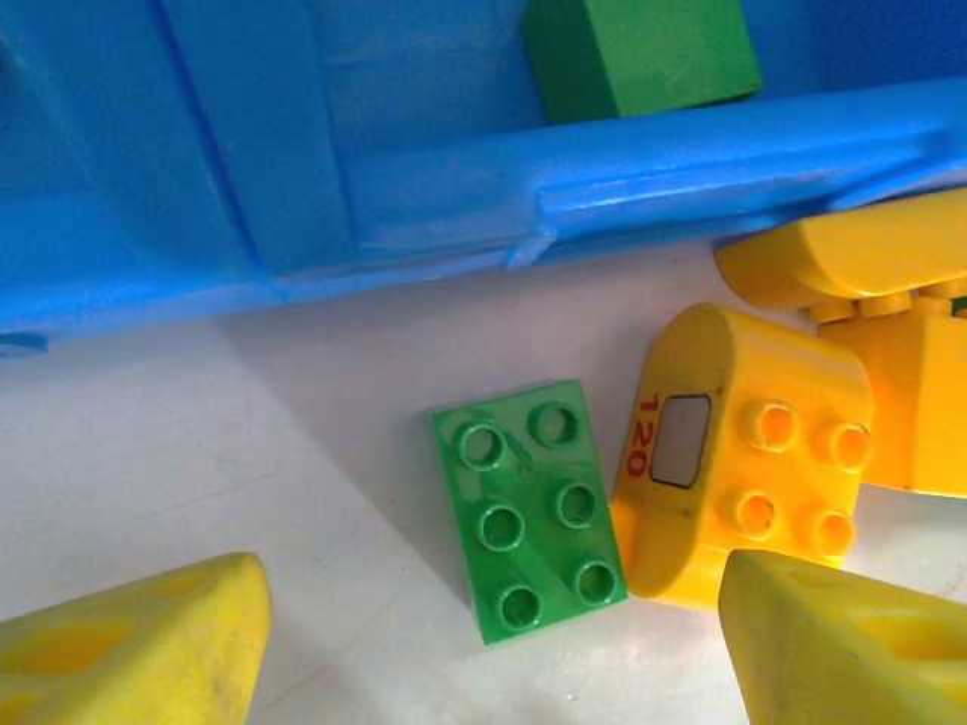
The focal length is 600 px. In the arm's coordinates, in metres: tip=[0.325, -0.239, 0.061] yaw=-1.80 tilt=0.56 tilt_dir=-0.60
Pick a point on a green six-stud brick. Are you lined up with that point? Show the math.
Green six-stud brick: pixel (528, 509)
Going straight down, the gripper lands at: (466, 546)
Gap right in the image ≈ 0.012 m
Gap up in the image ≈ 0.007 m
Image right, in the arm's axes = (cos(yaw), sin(yaw)) = (cos(-1.80), sin(-1.80)) = (-0.227, -0.974)
Image up, in the arm's axes = (-sin(yaw), cos(yaw)) = (0.974, -0.227)
Move = gap right × image right + gap up × image up = 0.012 × (-0.227, -0.974) + 0.007 × (0.974, -0.227) = (0.004, -0.013) m
Target = tip + move = (0.325, -0.239) + (0.004, -0.013) = (0.329, -0.252) m
Distance to move = √(0.004² + (-0.013)²) = 0.014 m
Lined up (within 0.02 m)? 0.014 < 0.02, so yes
